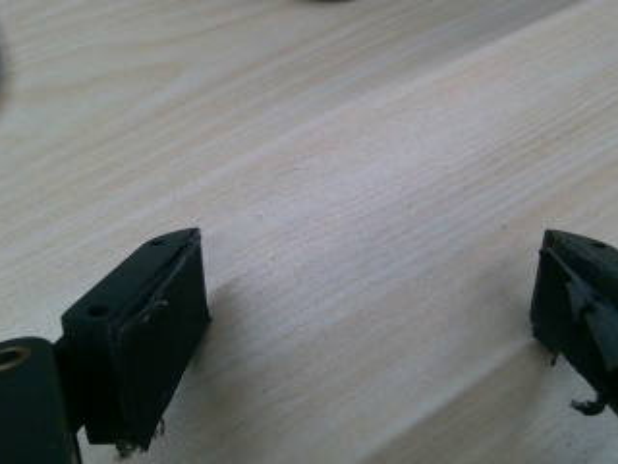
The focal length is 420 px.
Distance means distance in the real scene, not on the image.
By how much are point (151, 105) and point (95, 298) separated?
9.0 cm

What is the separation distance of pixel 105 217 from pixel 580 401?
0.129 metres

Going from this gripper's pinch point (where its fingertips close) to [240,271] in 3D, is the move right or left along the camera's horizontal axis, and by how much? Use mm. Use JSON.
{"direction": "left", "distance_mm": 34}

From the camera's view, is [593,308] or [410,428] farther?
[410,428]

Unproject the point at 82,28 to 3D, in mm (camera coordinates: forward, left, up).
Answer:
(160, 84, 76)

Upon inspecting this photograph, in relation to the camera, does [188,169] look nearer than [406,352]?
No

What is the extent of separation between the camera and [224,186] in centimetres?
12.3

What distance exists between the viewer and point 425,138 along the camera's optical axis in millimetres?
127

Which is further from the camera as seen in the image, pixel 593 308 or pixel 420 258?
pixel 420 258

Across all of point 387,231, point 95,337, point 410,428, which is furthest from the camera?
point 387,231

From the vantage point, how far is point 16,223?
121 mm

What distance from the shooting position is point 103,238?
11.7cm

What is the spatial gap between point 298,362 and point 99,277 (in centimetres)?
5.7

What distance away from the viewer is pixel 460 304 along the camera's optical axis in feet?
0.335

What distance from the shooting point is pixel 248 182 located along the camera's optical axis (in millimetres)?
123

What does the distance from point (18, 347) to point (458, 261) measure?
93 mm

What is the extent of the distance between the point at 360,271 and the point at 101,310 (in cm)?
6.2

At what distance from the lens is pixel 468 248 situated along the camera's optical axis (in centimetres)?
10.9

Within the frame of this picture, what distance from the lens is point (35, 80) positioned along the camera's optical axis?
0.148m

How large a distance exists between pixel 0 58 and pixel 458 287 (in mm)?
170

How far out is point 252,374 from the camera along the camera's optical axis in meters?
0.098

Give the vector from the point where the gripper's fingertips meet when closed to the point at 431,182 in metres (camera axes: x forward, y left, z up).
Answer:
(0.006, -0.019, 0.022)

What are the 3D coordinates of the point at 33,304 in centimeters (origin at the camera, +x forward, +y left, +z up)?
(11.0, 7.0, -1.8)

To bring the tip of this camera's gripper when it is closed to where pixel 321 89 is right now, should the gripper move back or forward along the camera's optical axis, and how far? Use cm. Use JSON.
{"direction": "forward", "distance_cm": 2.6}

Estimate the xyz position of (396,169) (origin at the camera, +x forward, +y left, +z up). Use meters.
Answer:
(0.122, -0.026, 0.018)

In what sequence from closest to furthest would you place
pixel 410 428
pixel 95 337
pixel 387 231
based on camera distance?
1. pixel 95 337
2. pixel 410 428
3. pixel 387 231

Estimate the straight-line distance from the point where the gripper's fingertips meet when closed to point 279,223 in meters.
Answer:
0.026
